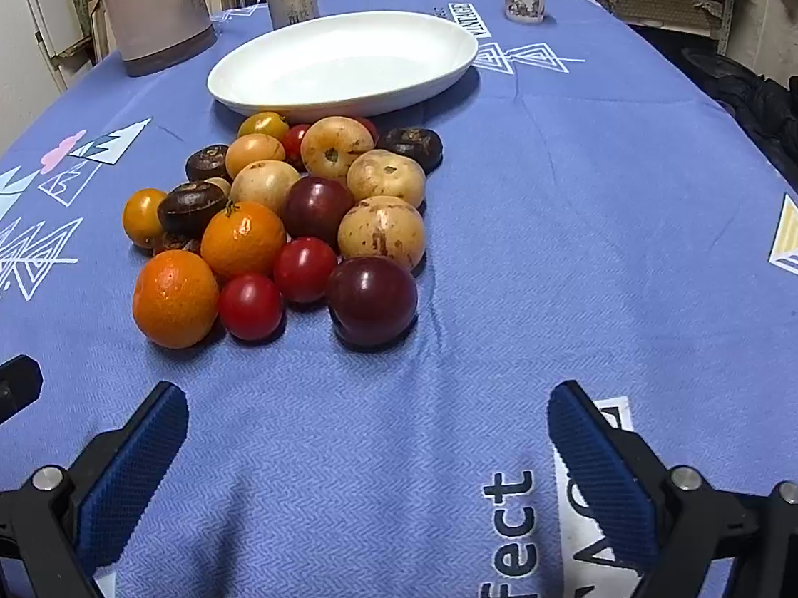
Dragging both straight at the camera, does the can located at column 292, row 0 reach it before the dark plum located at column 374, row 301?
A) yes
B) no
B)

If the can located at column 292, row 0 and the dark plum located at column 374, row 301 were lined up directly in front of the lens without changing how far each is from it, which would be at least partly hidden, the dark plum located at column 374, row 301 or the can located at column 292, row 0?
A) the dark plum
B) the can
B)

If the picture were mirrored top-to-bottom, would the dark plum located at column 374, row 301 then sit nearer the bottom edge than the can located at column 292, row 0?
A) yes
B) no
B)

